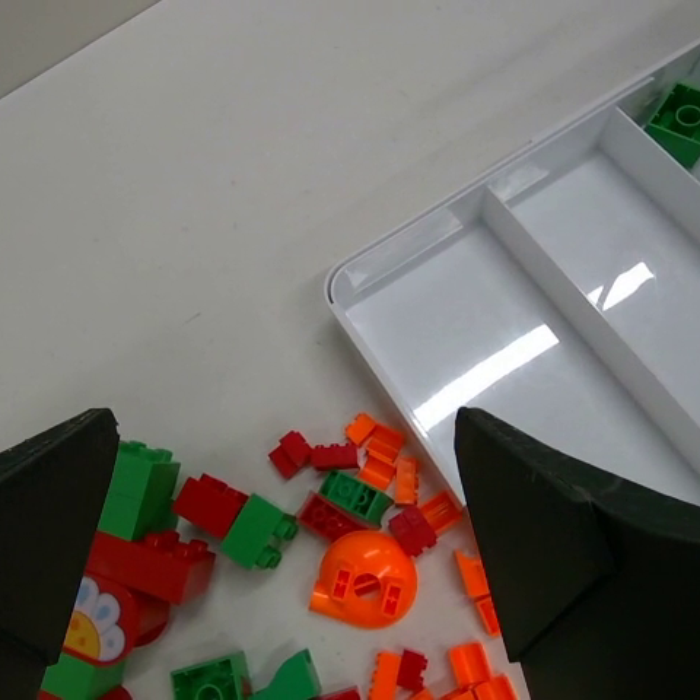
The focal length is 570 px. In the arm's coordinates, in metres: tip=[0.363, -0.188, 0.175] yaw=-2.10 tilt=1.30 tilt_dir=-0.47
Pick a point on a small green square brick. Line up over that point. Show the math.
Small green square brick: at (219, 678)
Where the gripper would land: (350, 505)
Offset right in the image ≈ -0.064 m
Offset up in the image ≈ -0.077 m
Image right, in the arm's axes = (cos(yaw), sin(yaw)) = (cos(-2.10), sin(-2.10)) = (-0.505, -0.863)
Image up, in the arm's axes = (-sin(yaw), cos(yaw)) = (0.863, -0.505)
Move = offset right × image right + offset up × image up = -0.064 × (-0.505, -0.863) + (-0.077) × (0.863, -0.505) = (-0.034, 0.094) m
New position = tip + move = (0.363, -0.188) + (-0.034, 0.094) = (0.329, -0.094) m
Length of the move = √((-0.034)² + 0.094²) = 0.100 m
Lined up before the move (within 0.02 m)? 0.100 ≥ 0.02, so no
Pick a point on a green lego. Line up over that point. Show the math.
Green lego: at (686, 123)
Where the gripper would land: (350, 505)
Offset right in the image ≈ 0.195 m
Offset up in the image ≈ 0.196 m
Image right, in the arm's axes = (cos(yaw), sin(yaw)) = (cos(-2.10), sin(-2.10)) = (-0.505, -0.863)
Image up, in the arm's axes = (-sin(yaw), cos(yaw)) = (0.863, -0.505)
Move = offset right × image right + offset up × image up = 0.195 × (-0.505, -0.863) + 0.196 × (0.863, -0.505) = (0.071, -0.267) m
New position = tip + move = (0.363, -0.188) + (0.071, -0.267) = (0.434, -0.455) m
Length of the move = √(0.071² + (-0.267)²) = 0.276 m
Lined up before the move (within 0.02 m)? 0.276 ≥ 0.02, so no
